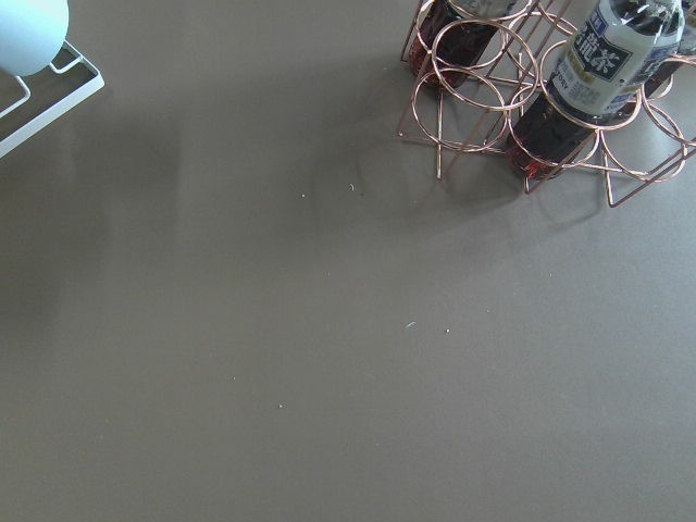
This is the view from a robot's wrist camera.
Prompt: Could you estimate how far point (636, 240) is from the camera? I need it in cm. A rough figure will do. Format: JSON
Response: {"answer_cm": 50}

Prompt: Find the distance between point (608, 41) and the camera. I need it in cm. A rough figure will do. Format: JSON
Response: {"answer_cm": 34}

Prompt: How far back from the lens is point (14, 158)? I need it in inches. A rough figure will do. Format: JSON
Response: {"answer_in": 17}

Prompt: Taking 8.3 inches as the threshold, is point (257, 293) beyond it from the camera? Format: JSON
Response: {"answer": true}

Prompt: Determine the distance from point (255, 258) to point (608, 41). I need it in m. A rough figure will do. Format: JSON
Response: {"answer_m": 0.31}

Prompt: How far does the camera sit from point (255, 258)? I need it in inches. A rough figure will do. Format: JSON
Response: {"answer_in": 17}

